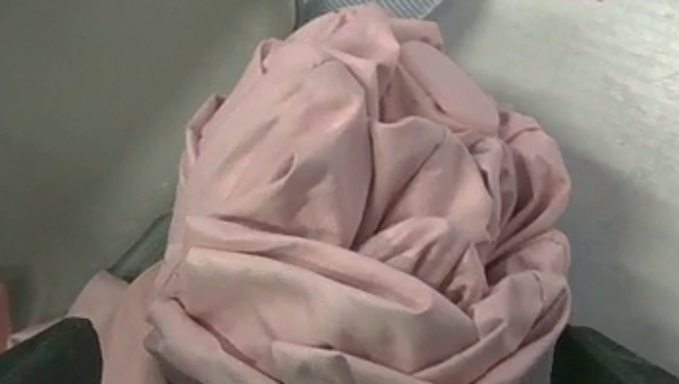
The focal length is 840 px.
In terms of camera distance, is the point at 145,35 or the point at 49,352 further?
the point at 145,35

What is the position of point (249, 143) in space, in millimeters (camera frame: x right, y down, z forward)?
(-14, -8, 136)

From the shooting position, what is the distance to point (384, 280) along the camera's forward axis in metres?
0.120

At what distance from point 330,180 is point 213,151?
0.97 inches

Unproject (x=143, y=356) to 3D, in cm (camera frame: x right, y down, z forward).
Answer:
(-3.6, 3.0, 15.1)

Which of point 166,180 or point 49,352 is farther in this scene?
point 166,180

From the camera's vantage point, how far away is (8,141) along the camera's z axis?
0.720ft

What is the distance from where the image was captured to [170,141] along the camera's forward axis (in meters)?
0.224

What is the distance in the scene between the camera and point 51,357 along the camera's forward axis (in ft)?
0.405

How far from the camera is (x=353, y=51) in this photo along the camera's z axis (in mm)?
141

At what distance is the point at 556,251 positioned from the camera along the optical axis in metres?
0.134

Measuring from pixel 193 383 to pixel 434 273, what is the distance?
4.5 cm

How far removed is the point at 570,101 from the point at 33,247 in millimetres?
152

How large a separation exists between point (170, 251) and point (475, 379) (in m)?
0.056

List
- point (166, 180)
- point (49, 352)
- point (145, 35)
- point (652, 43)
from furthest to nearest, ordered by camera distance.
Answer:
point (166, 180) → point (145, 35) → point (652, 43) → point (49, 352)

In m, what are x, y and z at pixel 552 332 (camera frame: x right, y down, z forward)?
(0.033, 0.022, 0.127)

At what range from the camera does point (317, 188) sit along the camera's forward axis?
0.420ft

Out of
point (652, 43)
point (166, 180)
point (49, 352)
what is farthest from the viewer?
point (166, 180)

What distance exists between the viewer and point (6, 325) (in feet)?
0.764

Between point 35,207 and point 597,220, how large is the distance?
0.150 metres

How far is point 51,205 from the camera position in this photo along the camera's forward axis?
231 mm
